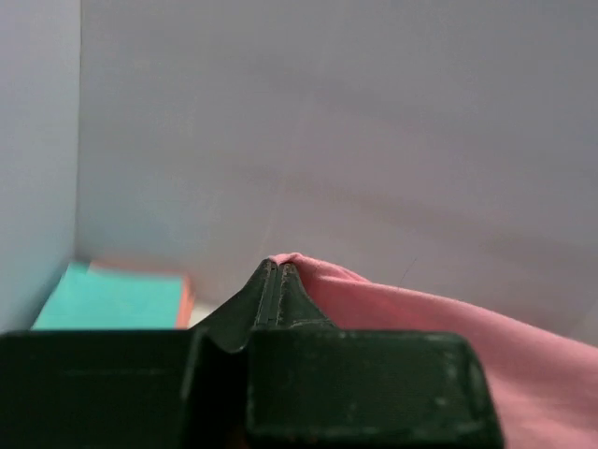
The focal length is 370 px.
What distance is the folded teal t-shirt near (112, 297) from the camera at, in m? Depth: 0.667 metres.
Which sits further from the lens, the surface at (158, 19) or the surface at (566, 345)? The surface at (158, 19), it's more distant.
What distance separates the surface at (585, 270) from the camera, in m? It's roughly 0.825 metres from the lens.
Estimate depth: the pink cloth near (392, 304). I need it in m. Approximately 0.176 metres.
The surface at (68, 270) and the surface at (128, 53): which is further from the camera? The surface at (68, 270) lies farther out.
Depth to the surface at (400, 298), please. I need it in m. Around 0.176 metres.
